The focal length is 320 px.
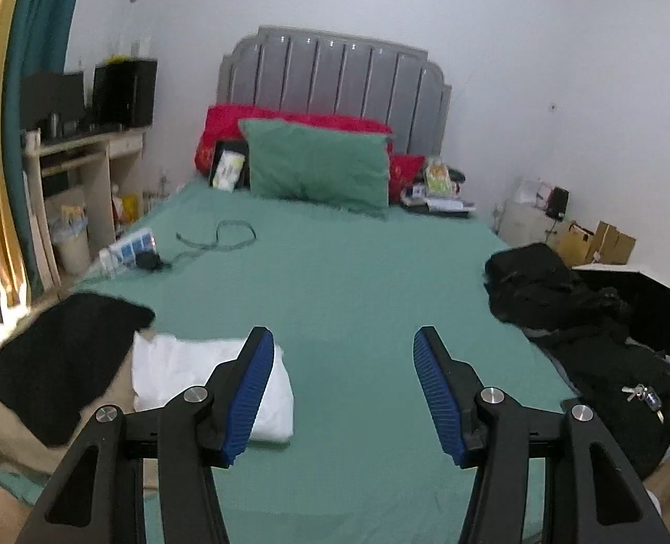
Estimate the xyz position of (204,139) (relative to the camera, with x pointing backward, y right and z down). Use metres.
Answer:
(-1.401, -0.655, -0.644)

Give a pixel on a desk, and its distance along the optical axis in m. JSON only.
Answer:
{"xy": [88, 169], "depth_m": 1.399}

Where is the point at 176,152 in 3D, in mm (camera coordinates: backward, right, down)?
(-1823, -1054, -766)

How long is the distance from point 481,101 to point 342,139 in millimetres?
1266

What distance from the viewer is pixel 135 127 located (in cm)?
149.4

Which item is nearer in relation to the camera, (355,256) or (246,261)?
(246,261)

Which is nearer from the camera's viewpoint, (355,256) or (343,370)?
(343,370)

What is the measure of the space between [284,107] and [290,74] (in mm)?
217

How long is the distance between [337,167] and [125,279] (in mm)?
943

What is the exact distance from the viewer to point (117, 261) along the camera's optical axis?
682mm

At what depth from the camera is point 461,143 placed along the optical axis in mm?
1973

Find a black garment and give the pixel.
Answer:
[62,357]

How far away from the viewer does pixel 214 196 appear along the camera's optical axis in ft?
4.321

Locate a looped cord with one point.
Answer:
[223,237]

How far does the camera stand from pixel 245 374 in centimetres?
9.0

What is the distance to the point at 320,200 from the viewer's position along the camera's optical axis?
4.490ft

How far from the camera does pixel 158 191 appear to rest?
1.927 m

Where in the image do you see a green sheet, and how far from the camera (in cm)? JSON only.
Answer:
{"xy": [348, 284], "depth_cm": 83.7}

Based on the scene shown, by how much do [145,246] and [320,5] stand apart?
5.714ft

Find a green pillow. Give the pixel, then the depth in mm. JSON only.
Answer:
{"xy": [317, 164], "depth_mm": 1304}

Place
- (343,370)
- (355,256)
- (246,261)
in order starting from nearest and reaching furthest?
(343,370) < (246,261) < (355,256)

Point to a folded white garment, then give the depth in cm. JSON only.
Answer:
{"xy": [176, 372], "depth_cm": 42.6}

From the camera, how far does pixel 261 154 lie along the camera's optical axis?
1320 mm
